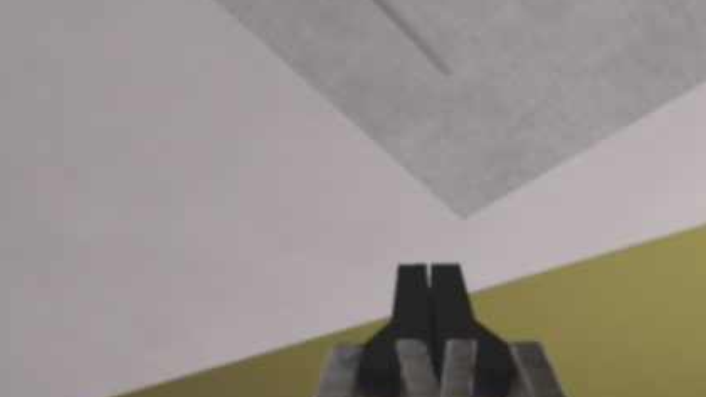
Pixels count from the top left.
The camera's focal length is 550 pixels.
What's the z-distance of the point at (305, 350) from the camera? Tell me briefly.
The point at (305, 350) sits about 170.5 cm away.
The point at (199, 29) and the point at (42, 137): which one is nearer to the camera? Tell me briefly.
Closer: the point at (199, 29)
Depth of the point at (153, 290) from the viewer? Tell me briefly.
It's roughly 39.2 cm from the lens.
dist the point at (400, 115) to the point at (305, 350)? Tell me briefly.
Looks like 152.6 cm.
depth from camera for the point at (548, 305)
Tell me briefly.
Close to 149.4 cm.
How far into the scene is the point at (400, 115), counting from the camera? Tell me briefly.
Looks like 28.1 cm.
